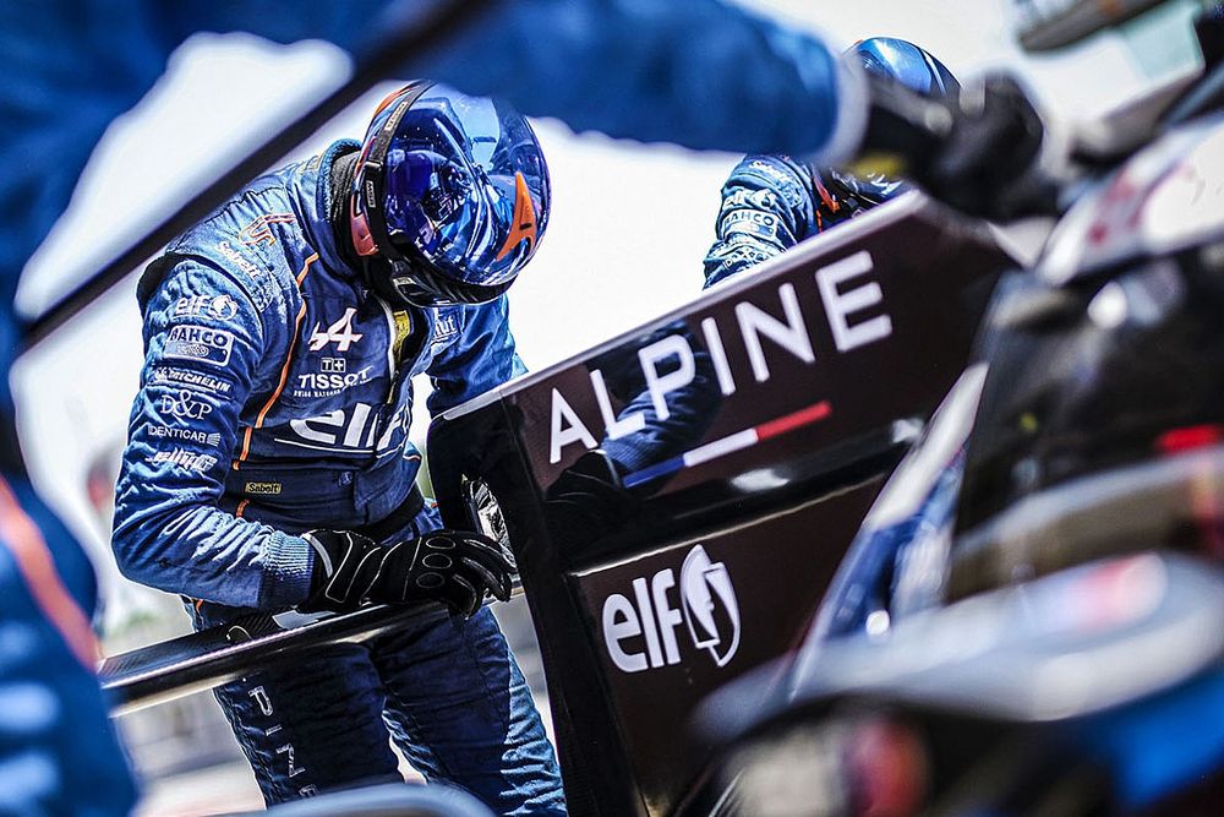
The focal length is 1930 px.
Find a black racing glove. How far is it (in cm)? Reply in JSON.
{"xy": [405, 571], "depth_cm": 232.2}
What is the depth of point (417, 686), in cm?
254.6
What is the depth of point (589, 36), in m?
1.402
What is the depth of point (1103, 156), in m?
1.474
